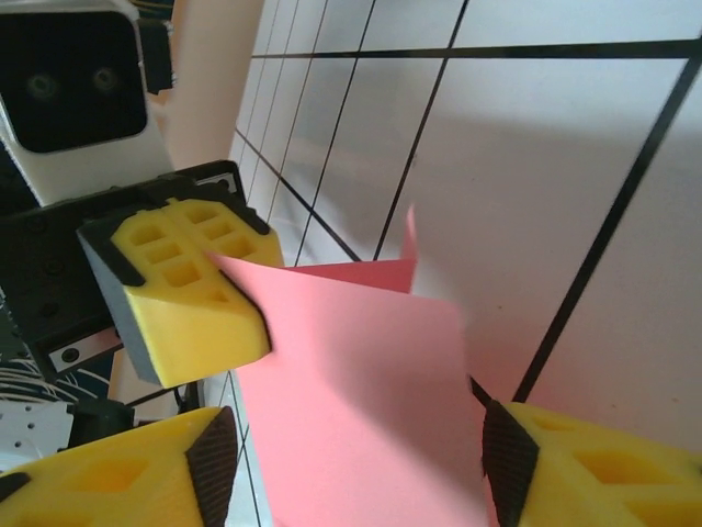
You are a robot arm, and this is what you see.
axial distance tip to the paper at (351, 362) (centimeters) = 1.2
